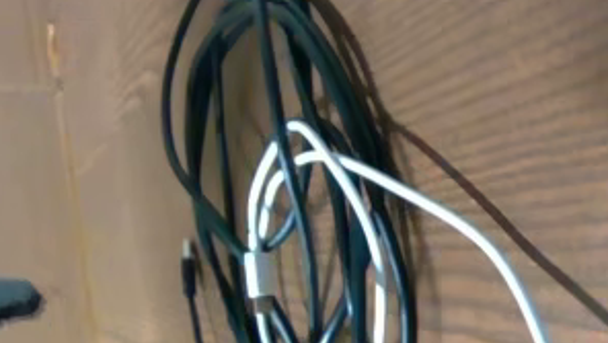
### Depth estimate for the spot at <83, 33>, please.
From the viewpoint of this photo, the spot at <83, 33> is 28.7 in away.

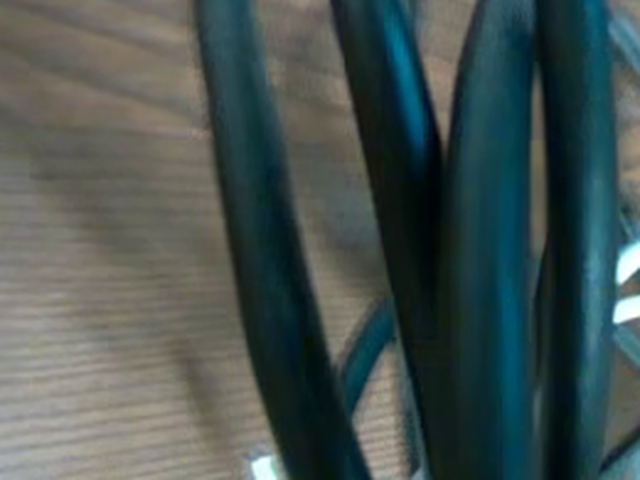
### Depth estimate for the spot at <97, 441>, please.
From the viewpoint of this photo, the spot at <97, 441> is 10.6 in away.

